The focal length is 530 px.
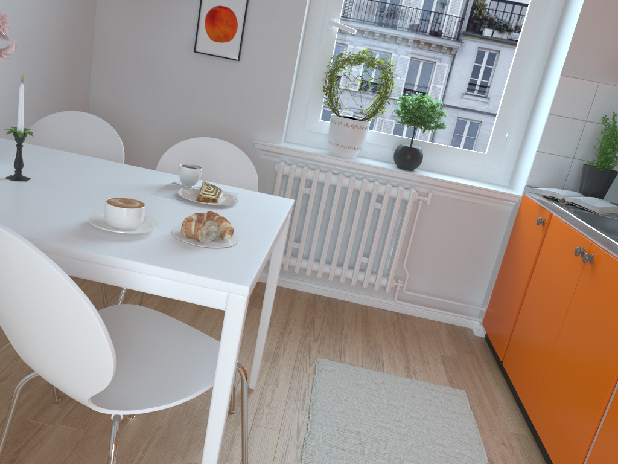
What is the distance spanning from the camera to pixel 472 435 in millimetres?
2058

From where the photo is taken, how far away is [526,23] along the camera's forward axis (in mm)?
2755

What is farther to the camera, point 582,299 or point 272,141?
point 272,141

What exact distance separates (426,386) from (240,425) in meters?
0.90

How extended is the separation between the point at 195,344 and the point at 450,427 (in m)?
1.17

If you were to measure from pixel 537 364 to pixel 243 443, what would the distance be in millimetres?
1303

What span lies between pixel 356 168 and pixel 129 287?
188 cm

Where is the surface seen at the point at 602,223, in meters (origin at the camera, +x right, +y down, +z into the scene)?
(1.32, -0.01, 2.28)

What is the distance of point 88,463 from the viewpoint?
1582mm

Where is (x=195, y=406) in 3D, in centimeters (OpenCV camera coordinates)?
(-35, 65, 192)

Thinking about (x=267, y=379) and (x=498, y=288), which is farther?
(x=498, y=288)

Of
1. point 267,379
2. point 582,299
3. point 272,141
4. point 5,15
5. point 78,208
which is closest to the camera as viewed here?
point 78,208

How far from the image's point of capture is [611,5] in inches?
97.6

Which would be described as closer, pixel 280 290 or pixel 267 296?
pixel 267 296

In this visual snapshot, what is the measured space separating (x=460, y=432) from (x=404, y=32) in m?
1.98

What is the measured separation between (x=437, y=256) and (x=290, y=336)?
38.7 inches

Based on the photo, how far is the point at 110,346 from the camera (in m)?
0.93

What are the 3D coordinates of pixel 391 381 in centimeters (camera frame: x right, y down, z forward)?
(43, 68, 233)

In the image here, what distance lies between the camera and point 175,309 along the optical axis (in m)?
2.60

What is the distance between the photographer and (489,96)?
9.45ft

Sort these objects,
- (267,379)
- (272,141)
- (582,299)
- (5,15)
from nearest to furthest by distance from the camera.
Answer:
(5,15) → (582,299) → (267,379) → (272,141)

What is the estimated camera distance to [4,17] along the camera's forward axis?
4.83 feet

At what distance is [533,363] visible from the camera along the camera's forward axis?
2.20 metres
